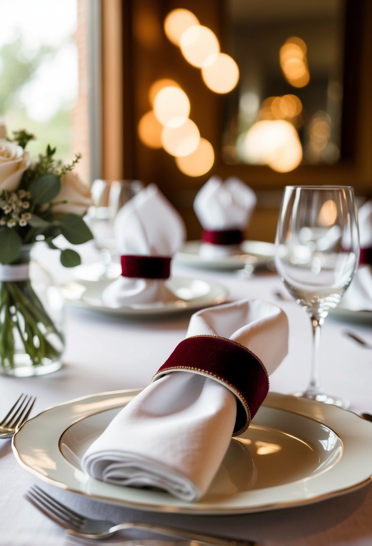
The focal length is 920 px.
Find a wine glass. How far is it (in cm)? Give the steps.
Pixel: (317, 257)
Endpoints: (317, 187), (319, 400)
Apparent span = √((319 - 317)² + (400 - 187)²) = 213 px
Physical span ≈ 20.6 cm
Depth = focal length × physical span / apparent span = 920 × 20.6 / 213 = 89.0 cm
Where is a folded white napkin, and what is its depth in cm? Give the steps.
Pixel: (186, 411)
Endpoints: (123, 485), (275, 306)
Apparent span = √((275 - 123)² + (485 - 306)²) = 235 px
Physical span ≈ 17.6 cm
Depth = focal length × physical span / apparent span = 920 × 17.6 / 235 = 68.9 cm
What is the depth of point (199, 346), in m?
0.745
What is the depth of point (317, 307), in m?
0.895
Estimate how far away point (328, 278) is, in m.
0.886
